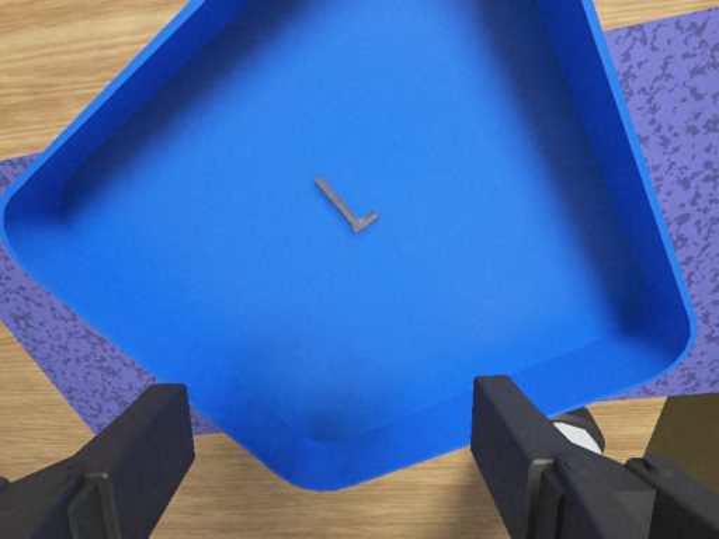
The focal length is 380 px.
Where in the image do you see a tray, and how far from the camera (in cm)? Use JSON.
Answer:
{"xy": [396, 303], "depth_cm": 25.0}

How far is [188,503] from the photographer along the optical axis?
39.4cm

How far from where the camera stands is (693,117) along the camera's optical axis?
18.8 centimetres

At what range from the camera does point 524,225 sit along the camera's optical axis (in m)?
0.22

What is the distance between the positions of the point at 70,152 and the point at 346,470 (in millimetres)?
277

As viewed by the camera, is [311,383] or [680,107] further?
[311,383]

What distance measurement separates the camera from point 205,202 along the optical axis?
222mm

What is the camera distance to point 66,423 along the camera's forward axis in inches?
13.34

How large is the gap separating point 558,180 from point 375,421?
223mm

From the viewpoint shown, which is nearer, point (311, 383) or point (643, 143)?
point (643, 143)

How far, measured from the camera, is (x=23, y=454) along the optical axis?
367mm

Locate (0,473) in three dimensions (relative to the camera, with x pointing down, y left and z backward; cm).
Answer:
(20.9, 36.8, -38.6)

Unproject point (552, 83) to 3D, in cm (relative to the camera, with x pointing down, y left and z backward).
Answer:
(-8.9, -9.3, -18.1)

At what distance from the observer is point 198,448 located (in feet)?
1.14

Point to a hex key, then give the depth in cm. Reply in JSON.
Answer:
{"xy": [344, 208], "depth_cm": 21.3}

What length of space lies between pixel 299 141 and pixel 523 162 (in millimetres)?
119

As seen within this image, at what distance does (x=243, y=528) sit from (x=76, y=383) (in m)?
0.24

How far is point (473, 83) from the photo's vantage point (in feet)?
0.60

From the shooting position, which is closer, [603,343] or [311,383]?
[603,343]
